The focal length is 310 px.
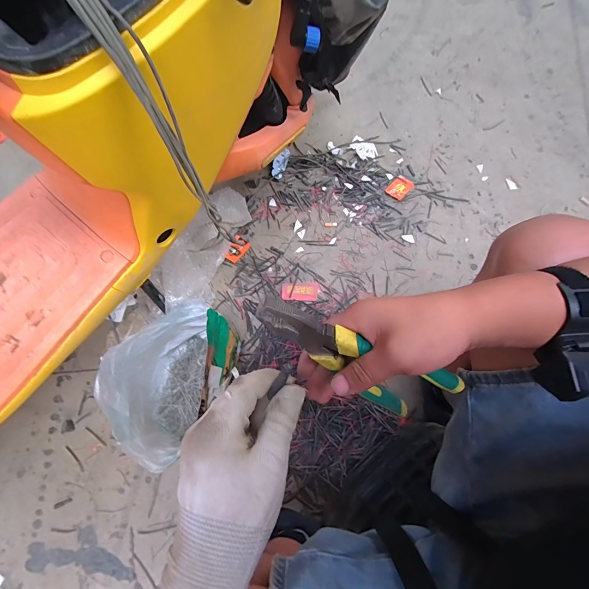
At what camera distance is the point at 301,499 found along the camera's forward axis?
669mm

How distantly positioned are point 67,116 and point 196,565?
0.37m

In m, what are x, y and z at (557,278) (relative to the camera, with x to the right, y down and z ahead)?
(0.206, -0.013, 0.243)

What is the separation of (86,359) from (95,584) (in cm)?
46.4

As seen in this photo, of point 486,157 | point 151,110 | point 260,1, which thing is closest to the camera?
point 151,110

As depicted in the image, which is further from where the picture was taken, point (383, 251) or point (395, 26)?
point (395, 26)

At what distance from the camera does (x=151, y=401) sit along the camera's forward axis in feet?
2.25

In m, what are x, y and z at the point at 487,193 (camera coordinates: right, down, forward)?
(0.547, -0.285, 0.877)

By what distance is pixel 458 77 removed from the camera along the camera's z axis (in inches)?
39.05

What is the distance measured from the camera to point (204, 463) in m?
0.20

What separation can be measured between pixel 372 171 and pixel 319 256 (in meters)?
0.30

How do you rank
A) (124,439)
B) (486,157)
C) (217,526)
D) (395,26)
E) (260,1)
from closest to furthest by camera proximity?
(217,526) < (260,1) < (124,439) < (486,157) < (395,26)

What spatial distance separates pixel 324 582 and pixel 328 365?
26.4 centimetres

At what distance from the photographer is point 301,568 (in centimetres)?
34.7

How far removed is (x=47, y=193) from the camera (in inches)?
21.40

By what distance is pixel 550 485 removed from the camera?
32.8 centimetres

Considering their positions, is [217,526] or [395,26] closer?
[217,526]

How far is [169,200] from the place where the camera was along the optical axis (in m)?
0.51

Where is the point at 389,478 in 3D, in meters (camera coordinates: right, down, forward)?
(0.171, 0.330, 0.556)

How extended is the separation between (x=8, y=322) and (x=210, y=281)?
1.269ft

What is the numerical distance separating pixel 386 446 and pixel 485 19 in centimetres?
140.8

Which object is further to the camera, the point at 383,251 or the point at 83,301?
the point at 383,251

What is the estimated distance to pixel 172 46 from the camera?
0.29 metres
